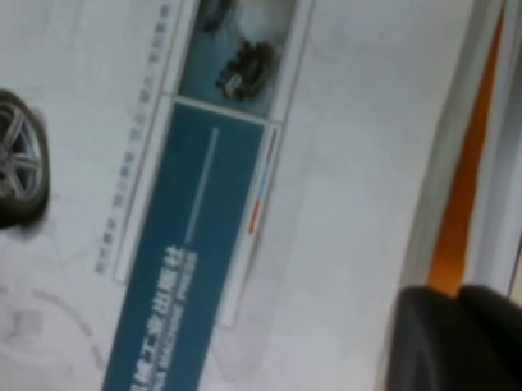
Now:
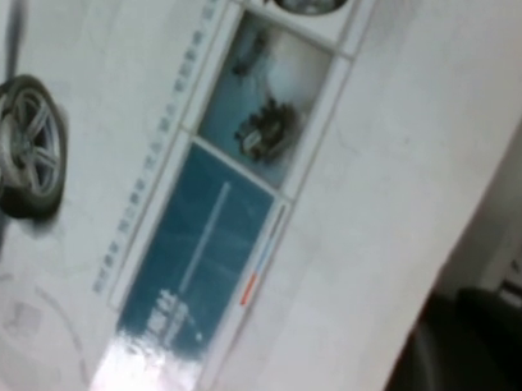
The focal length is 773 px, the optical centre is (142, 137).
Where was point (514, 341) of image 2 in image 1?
on the gripper
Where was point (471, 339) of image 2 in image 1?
on the gripper
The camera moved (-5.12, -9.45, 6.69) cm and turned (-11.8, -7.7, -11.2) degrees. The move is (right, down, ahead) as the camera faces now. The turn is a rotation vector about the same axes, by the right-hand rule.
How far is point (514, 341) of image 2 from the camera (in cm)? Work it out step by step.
Same point in image 1: it moves with the camera, so can't triangulate
Depth by eye ≈ 9.6 cm
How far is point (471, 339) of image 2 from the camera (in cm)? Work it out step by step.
Same point in image 1: it moves with the camera, so can't triangulate
Depth by eye ≈ 9.7 cm
